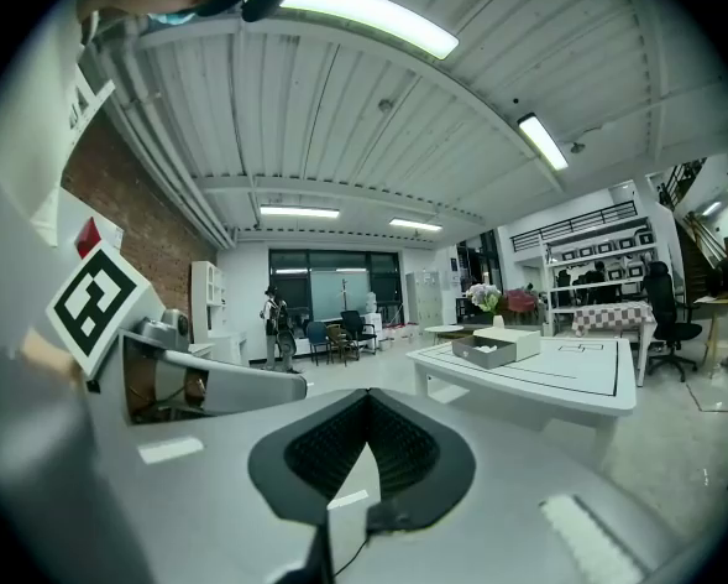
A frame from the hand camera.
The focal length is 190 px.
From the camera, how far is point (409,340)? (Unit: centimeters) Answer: approximately 426.5 cm
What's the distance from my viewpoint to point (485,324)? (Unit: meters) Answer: approximately 4.044 m
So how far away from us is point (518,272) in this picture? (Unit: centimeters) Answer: approximately 341.8 cm
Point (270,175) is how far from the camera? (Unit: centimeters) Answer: approximately 214.1 cm
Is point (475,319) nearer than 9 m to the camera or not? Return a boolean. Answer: true
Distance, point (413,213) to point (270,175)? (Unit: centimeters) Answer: approximately 263.0 cm
